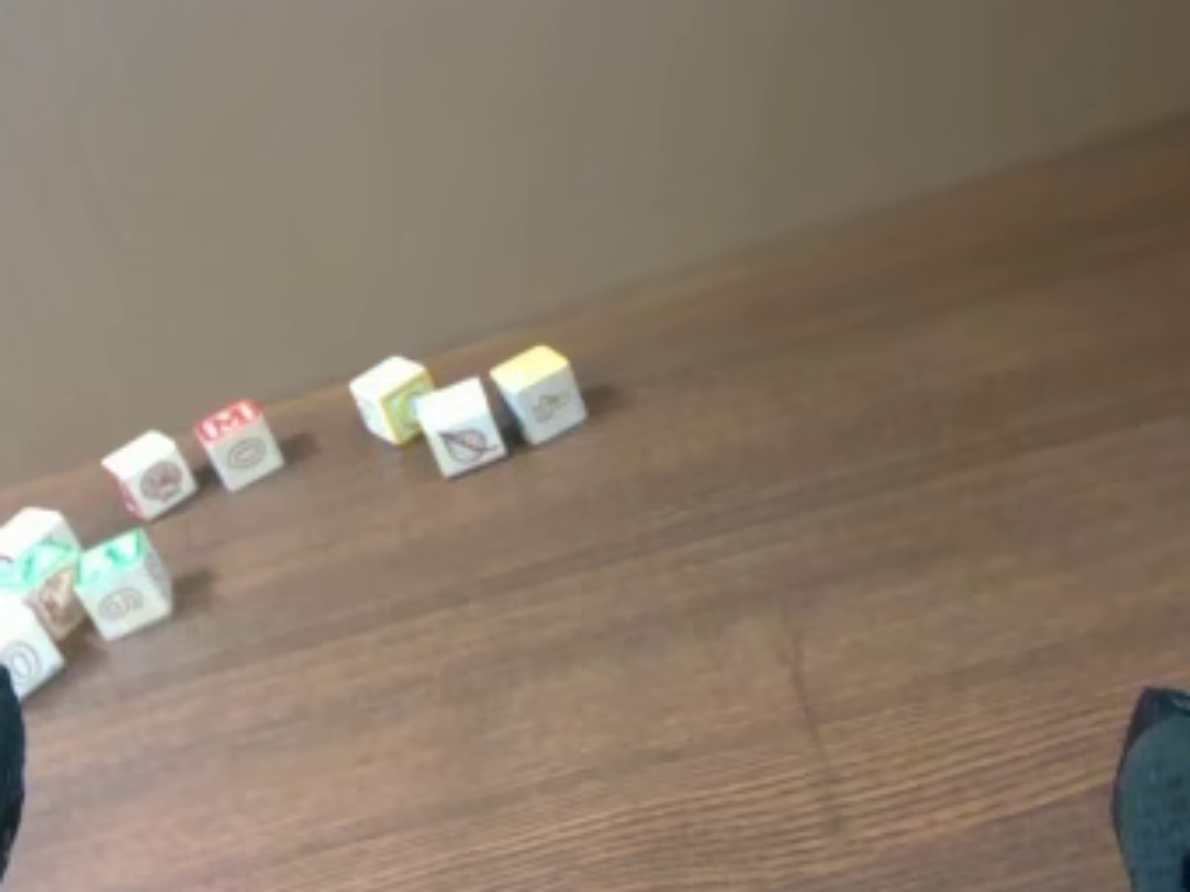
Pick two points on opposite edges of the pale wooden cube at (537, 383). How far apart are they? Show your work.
Actual span ≈ 4.0 cm
Opposite edges: (522, 353), (561, 431)
Span in pixels = √((561 − 522)² + (431 − 353)²) = 87 px
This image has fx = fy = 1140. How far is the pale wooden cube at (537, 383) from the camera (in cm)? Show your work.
Depth = focal length × actual span ÷ span in pixels = 1140 × 4.0 ÷ 87 = 52.4 cm
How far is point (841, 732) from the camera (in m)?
0.327
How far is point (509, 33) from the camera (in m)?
0.584
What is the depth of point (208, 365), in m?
0.639
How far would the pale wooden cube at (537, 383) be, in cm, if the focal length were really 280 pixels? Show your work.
Depth = focal length × actual span ÷ span in pixels = 280 × 4.0 ÷ 87 = 12.9 cm
